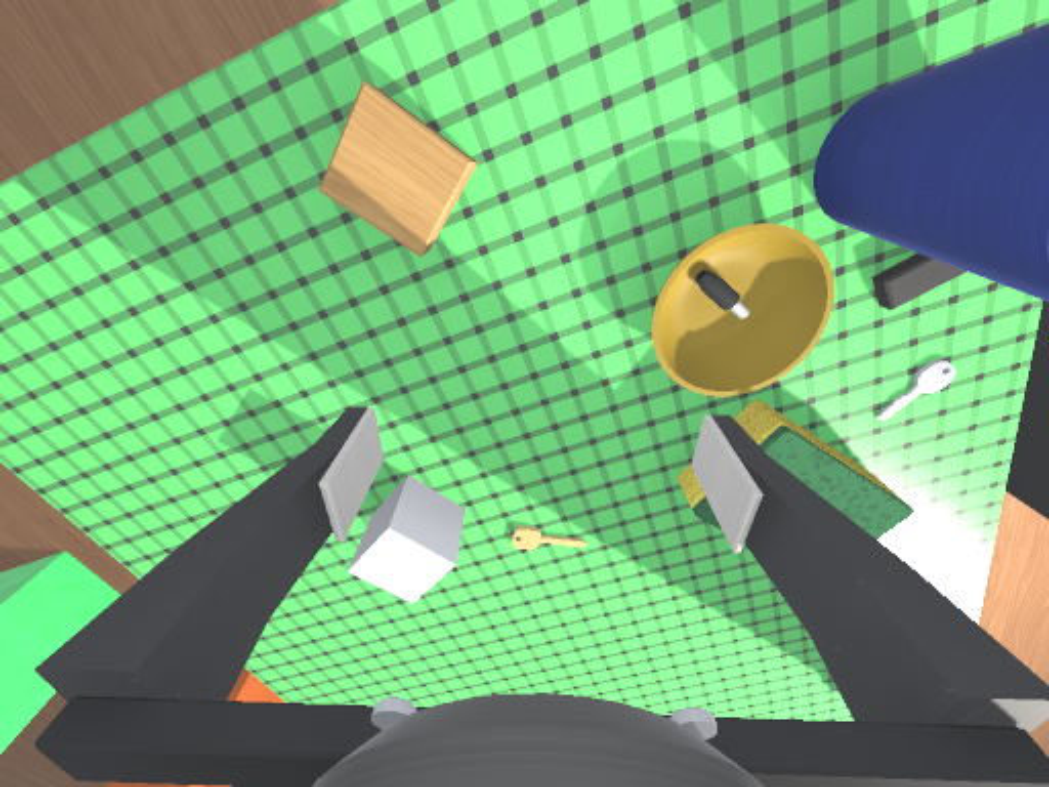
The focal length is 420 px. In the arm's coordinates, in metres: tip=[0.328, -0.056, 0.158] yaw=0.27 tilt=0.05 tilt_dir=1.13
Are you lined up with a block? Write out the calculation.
Block: at (396, 171)
Going straight down, the gripper lands at: (530, 314)
Gap right in the image: about -0.055 m
Gap up in the image: about 0.066 m
Image right, in the arm's axes = (cos(yaw), sin(yaw)) = (cos(0.27), sin(0.27)) = (0.964, 0.267)
Image up, in the arm's axes = (-sin(yaw), cos(yaw)) = (-0.267, 0.964)
Move = gap right * image right + gap up * image up = -0.055 * (0.964, 0.267) + 0.066 * (-0.267, 0.964) = (-0.071, 0.049) m
Target = tip + move = (0.328, -0.056) + (-0.071, 0.049) = (0.257, -0.007) m
Length of the move = sqrt((-0.071)^2 + 0.049^2) = 0.086 m
Lined up (within 0.02 m)? 0.086 >= 0.02, so no
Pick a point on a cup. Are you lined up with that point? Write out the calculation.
Cup: at (953, 162)
Going straight down, the gripper lands at: (530, 314)
Gap right in the image: about 0.119 m
Gap up in the image: about 0.071 m
Image right, in the arm's axes = (cos(yaw), sin(yaw)) = (cos(0.27), sin(0.27)) = (0.964, 0.267)
Image up, in the arm's axes = (-sin(yaw), cos(yaw)) = (-0.267, 0.964)
Move = gap right * image right + gap up * image up = 0.119 * (0.964, 0.267) + 0.071 * (-0.267, 0.964) = (0.096, 0.100) m
Target = tip + move = (0.328, -0.056) + (0.096, 0.100) = (0.424, 0.044) m
Length of the move = sqrt(0.096^2 + 0.100^2) = 0.139 m
Lined up (within 0.02 m)? 0.139 >= 0.02, so no
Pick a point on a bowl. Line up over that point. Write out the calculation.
Bowl: at (771, 296)
Going straight down, the gripper lands at: (530, 314)
Gap right in the image: about 0.123 m
Gap up in the image: about 0.012 m
Image right, in the arm's axes = (cos(yaw), sin(yaw)) = (cos(0.27), sin(0.27)) = (0.964, 0.267)
Image up, in the arm's axes = (-sin(yaw), cos(yaw)) = (-0.267, 0.964)
Move = gap right * image right + gap up * image up = 0.123 * (0.964, 0.267) + 0.012 * (-0.267, 0.964) = (0.115, 0.044) m
Target = tip + move = (0.328, -0.056) + (0.115, 0.044) = (0.443, -0.012) m
Length of the move = sqrt(0.115^2 + 0.044^2) = 0.123 m
Lined up before moving (within 0.02 m)? 0.123 >= 0.02, so no
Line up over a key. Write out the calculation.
Key: at (535, 537)
Going straight down, the gripper lands at: (530, 314)
Gap right in the image: about 0.007 m
Gap up in the image: about -0.160 m
Image right, in the arm's axes = (cos(yaw), sin(yaw)) = (cos(0.27), sin(0.27)) = (0.964, 0.267)
Image up, in the arm's axes = (-sin(yaw), cos(yaw)) = (-0.267, 0.964)
Move = gap right * image right + gap up * image up = 0.007 * (0.964, 0.267) + (-0.160) * (-0.267, 0.964) = (0.049, -0.152) m
Target = tip + move = (0.328, -0.056) + (0.049, -0.152) = (0.377, -0.208) m
Length of the move = sqrt(0.049^2 + (-0.152)^2) = 0.160 m
Lined up before moving (within 0.02 m)? 0.160 >= 0.02, so no
